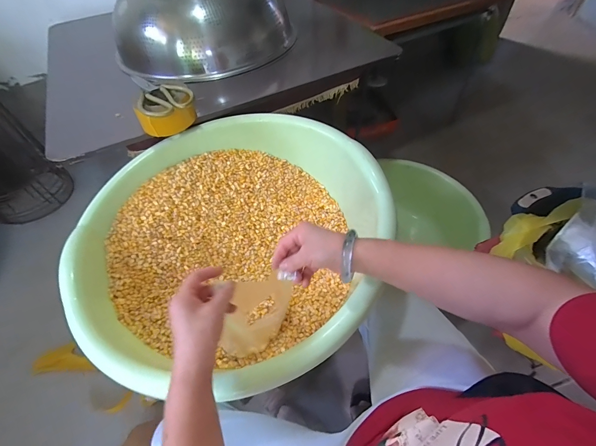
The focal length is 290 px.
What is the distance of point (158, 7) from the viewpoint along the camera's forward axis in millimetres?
813

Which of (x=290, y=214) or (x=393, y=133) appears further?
(x=393, y=133)

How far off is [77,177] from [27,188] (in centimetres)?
21.1

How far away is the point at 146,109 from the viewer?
588mm

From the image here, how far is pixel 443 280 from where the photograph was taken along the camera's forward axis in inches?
12.92

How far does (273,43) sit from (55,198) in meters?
1.254

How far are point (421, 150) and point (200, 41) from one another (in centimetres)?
141.2

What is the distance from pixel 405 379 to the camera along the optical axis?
0.442 meters

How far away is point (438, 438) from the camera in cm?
22.6

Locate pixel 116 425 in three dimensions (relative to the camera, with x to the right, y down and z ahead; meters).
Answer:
(-0.524, 0.583, 0.847)

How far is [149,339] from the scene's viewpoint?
1.631 feet

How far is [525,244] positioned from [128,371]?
25.82 inches

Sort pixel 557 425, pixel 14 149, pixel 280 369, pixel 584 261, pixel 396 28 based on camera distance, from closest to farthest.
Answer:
pixel 557 425
pixel 280 369
pixel 584 261
pixel 396 28
pixel 14 149

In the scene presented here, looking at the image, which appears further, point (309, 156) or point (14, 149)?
point (14, 149)

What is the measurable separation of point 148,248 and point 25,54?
4.229ft

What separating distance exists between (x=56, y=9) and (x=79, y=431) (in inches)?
60.10

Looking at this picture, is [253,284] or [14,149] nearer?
[253,284]

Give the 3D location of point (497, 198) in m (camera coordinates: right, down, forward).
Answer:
(1.007, -0.126, 1.486)

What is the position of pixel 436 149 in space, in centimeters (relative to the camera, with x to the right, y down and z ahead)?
(83.9, -44.8, 178.1)

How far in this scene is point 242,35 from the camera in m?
0.869

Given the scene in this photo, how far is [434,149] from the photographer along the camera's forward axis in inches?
70.27

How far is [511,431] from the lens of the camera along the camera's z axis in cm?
19.2

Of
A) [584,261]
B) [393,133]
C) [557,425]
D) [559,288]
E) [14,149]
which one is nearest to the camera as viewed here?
[557,425]
